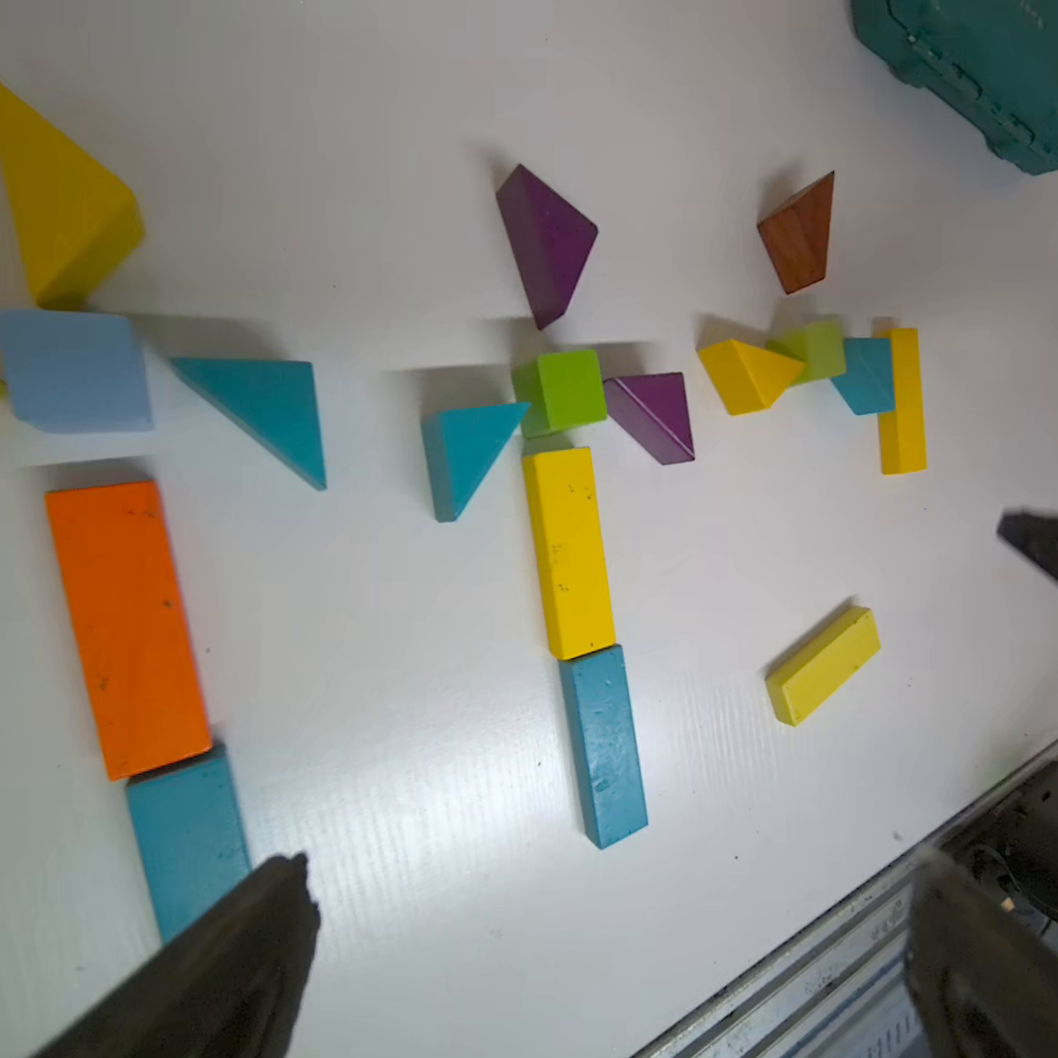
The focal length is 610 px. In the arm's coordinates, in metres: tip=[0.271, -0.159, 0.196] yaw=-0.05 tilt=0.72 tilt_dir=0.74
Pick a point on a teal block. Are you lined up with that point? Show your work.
Teal block: pixel (596, 688)
Where the gripper would land if lowered vertically: (377, 682)
Gap right in the image ~ 0.097 m
Gap up in the image ~ -0.010 m
Image right, in the arm's axes = (cos(yaw), sin(yaw)) = (cos(-0.05), sin(-0.05)) = (0.999, -0.050)
Image up, in the arm's axes = (-sin(yaw), cos(yaw)) = (0.050, 0.999)
Move = gap right * image right + gap up * image up = 0.097 * (0.999, -0.050) + (-0.010) * (0.050, 0.999) = (0.096, -0.015) m
New position = tip + move = (0.271, -0.159) + (0.096, -0.015) = (0.367, -0.174) m
Distance to move = sqrt(0.096**2 + (-0.015)**2) = 0.097 m
Lined up (within 0.02 m)? 0.097 >= 0.02, so no
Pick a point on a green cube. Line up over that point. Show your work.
Green cube: pixel (560, 381)
Where the gripper would land if lowered vertically: (377, 682)
Gap right in the image ~ 0.066 m
Gap up in the image ~ 0.118 m
Image right, in the arm's axes = (cos(yaw), sin(yaw)) = (cos(-0.05), sin(-0.05)) = (0.999, -0.050)
Image up, in the arm's axes = (-sin(yaw), cos(yaw)) = (0.050, 0.999)
Move = gap right * image right + gap up * image up = 0.066 * (0.999, -0.050) + 0.118 * (0.050, 0.999) = (0.072, 0.115) m
New position = tip + move = (0.271, -0.159) + (0.072, 0.115) = (0.343, -0.044) m
Distance to move = sqrt(0.072**2 + 0.115**2) = 0.136 m
Lined up already (within 0.02 m)? 0.136 >= 0.02, so no
